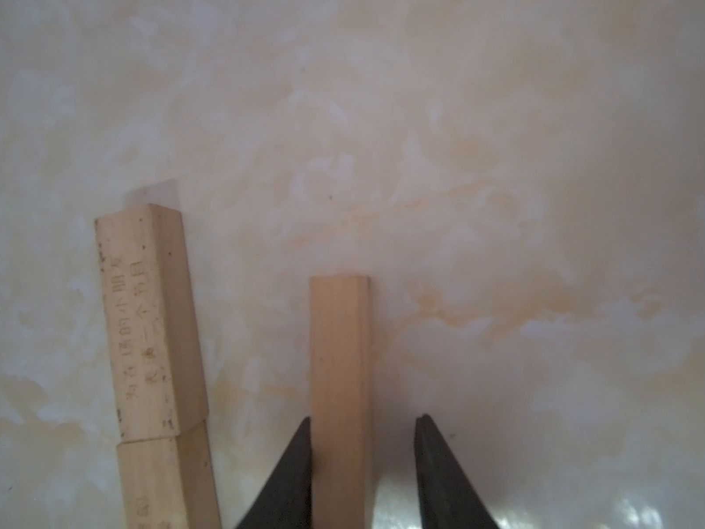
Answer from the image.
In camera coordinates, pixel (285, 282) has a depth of 4.3 inches.
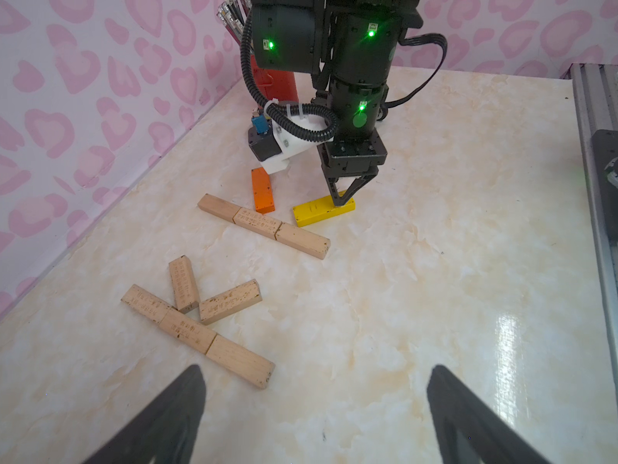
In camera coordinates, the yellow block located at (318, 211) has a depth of 14.9 inches.
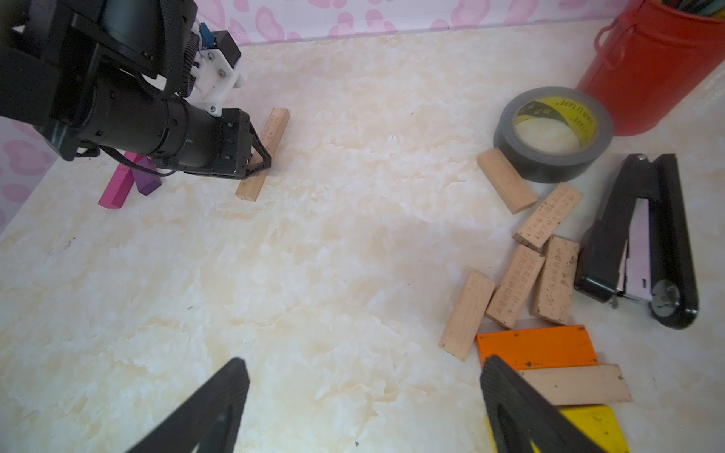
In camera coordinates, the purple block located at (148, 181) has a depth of 15.4 inches.
